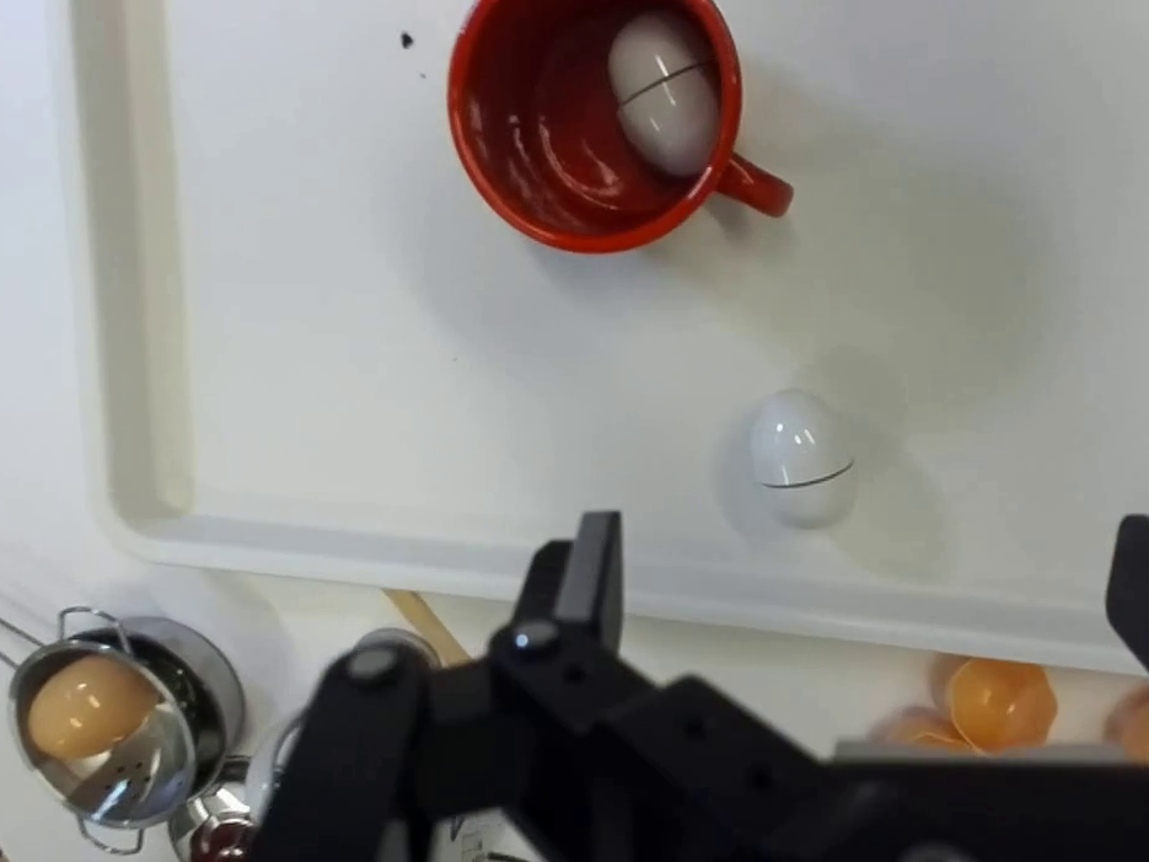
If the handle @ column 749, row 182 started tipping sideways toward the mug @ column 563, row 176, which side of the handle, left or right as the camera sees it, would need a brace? Left
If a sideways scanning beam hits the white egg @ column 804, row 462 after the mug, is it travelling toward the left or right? Right
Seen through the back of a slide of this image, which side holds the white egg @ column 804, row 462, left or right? Left
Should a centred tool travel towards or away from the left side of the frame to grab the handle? Away from
